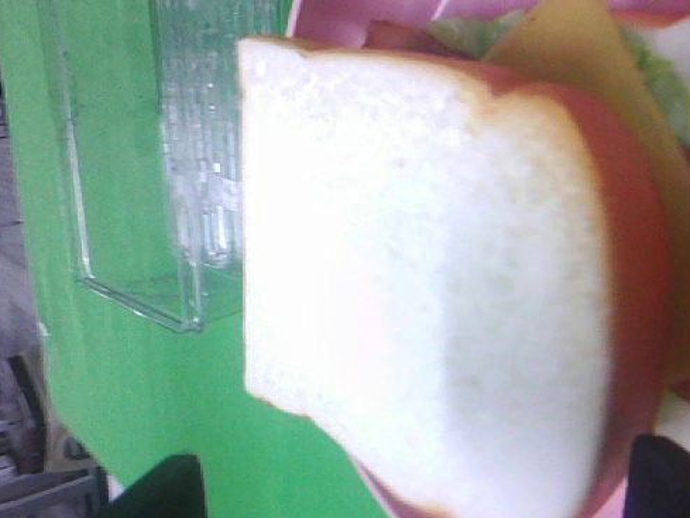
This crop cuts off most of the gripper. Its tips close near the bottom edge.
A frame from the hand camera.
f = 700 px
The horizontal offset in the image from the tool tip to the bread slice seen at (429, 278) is 0.6 centimeters right.
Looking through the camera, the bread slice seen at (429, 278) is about 14.4 centimeters away.
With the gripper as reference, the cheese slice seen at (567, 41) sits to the right.
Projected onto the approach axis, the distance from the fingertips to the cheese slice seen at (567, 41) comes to 5.0 centimeters.
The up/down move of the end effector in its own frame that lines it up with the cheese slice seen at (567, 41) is 7.2 centimeters up.
